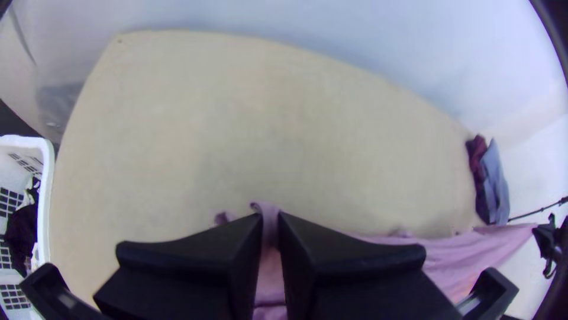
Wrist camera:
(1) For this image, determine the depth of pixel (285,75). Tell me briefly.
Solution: 0.297m or so.
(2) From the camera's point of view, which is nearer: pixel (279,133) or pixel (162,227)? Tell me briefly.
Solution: The closer one is pixel (162,227).
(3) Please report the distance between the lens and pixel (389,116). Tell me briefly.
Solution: Its depth is about 0.337m.
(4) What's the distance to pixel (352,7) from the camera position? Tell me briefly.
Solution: Somewhere near 0.257m.
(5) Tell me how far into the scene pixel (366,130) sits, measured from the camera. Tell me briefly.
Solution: Pixel (366,130) sits about 0.306m away.
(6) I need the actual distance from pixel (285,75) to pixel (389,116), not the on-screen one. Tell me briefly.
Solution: It comes to 0.215m.
